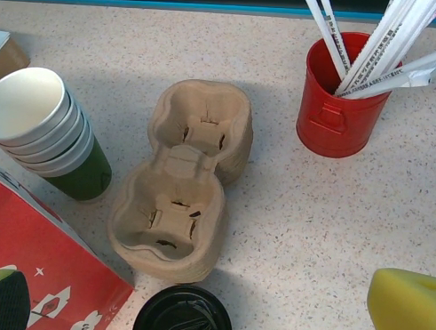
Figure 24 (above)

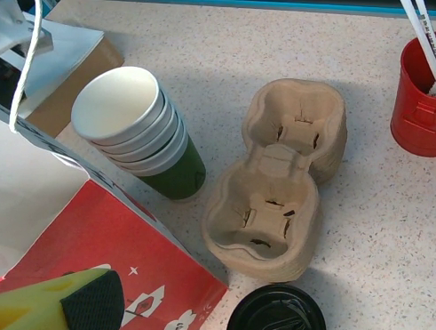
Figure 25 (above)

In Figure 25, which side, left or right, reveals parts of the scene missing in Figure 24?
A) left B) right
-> A
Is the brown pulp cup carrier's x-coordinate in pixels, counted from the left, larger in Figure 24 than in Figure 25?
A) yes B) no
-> B
